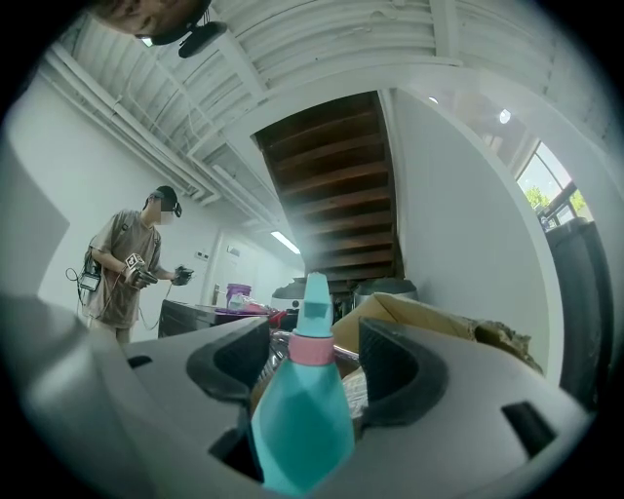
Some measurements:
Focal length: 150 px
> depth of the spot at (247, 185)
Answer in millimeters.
2035 mm
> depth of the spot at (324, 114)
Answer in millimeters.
1089 mm
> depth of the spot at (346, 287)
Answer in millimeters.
2121 mm
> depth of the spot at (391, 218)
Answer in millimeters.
1481 mm
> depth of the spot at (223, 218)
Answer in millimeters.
2297 mm
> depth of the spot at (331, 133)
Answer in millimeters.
1189 mm
